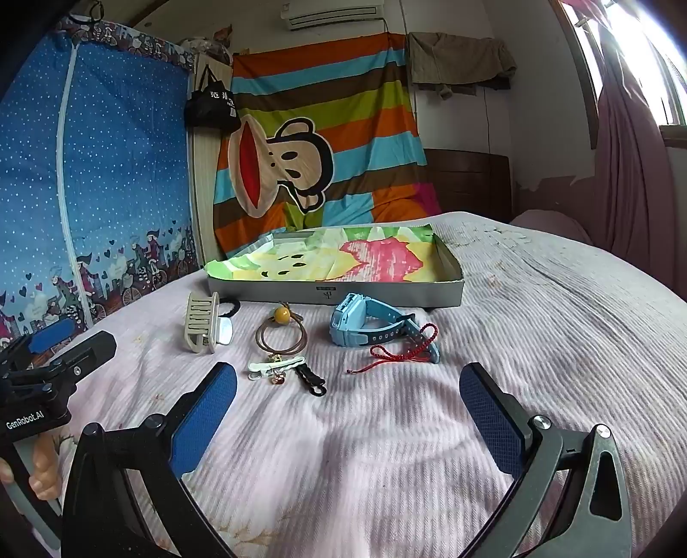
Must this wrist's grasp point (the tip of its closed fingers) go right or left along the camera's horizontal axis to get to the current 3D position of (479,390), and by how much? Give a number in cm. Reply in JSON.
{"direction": "right", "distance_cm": 5.1}

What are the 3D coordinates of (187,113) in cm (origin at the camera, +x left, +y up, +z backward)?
(81.3, 91.2, -95.3)

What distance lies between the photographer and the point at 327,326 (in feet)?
0.922

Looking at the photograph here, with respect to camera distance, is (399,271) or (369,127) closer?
(399,271)

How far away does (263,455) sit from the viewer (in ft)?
0.461

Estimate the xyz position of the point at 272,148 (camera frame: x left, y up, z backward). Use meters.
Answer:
(0.446, 0.875, -1.428)

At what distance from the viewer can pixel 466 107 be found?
1.374m

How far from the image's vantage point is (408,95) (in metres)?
1.408

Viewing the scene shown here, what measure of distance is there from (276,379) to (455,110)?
6.412 feet

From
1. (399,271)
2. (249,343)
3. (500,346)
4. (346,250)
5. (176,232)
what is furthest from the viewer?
(176,232)

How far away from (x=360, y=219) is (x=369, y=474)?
4.302ft

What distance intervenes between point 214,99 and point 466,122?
1.583 metres

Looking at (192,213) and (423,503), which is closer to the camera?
(423,503)

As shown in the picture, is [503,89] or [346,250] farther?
[503,89]

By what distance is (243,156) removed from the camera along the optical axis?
1378mm

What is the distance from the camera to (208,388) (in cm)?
8.4

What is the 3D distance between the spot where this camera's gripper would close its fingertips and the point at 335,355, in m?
0.118

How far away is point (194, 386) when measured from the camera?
180mm

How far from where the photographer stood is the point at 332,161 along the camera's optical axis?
1.503 meters

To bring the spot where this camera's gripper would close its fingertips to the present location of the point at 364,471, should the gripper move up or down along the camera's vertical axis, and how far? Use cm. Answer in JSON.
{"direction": "down", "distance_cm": 7.1}

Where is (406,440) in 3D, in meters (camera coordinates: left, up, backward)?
(-0.039, -0.097, -0.146)

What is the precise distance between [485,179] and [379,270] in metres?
1.575

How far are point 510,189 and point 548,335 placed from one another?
176.2 cm

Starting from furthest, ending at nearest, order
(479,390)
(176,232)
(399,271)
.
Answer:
(176,232) → (399,271) → (479,390)

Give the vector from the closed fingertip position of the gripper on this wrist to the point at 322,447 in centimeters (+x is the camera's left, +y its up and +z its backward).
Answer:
(1.6, -6.7, -2.0)

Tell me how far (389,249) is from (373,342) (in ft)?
0.891

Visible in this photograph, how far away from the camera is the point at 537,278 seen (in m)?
0.285
